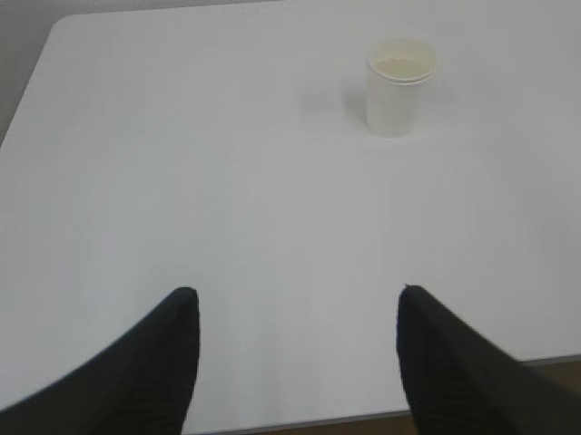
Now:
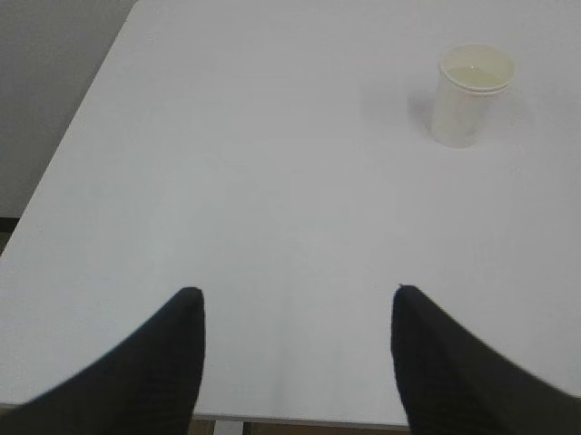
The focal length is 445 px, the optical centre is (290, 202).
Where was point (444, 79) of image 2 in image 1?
[373, 73]
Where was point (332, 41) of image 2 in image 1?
[262, 45]
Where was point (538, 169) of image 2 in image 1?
[470, 149]
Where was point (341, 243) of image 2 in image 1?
[296, 244]
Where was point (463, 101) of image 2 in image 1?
[393, 93]
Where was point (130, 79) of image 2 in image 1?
[57, 104]
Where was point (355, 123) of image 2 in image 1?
[294, 124]
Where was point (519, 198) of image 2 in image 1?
[456, 179]
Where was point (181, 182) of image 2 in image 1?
[124, 204]
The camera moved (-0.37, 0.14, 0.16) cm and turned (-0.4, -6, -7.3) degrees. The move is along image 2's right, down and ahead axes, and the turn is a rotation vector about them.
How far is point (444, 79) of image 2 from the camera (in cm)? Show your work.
Same point in image 1: (373, 73)
Lens distortion: small
With the camera's turn undone = (373, 73) rotated by (0.4, 6, 7.3) degrees = (439, 81)
Shift in x = 439 - 444 = -5 px, too small to triangulate
Depth by eye ~ 43.7 cm
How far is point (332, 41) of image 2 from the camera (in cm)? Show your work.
Same point in image 1: (262, 45)
Lens distortion: small
With the camera's turn undone = (262, 45) rotated by (0.4, 6, 7.3) degrees = (329, 42)
Shift in x = 329 - 332 = -3 px, too small to triangulate
Depth by eye ~ 61.7 cm
